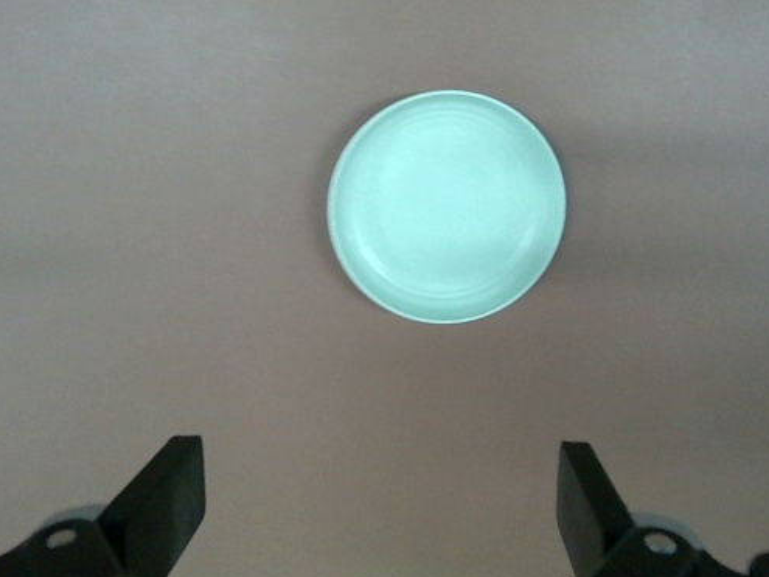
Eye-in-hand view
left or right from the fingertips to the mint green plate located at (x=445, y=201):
right
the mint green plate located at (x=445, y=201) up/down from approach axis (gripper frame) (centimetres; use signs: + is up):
7
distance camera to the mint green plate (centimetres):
53
